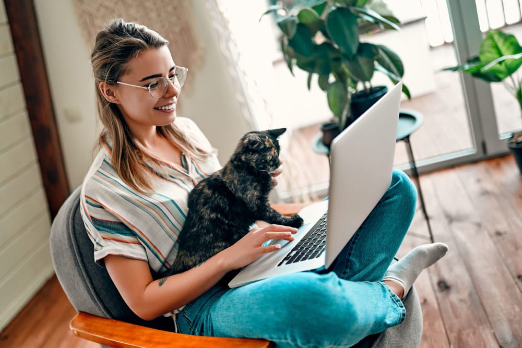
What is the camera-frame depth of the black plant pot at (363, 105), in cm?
230.7
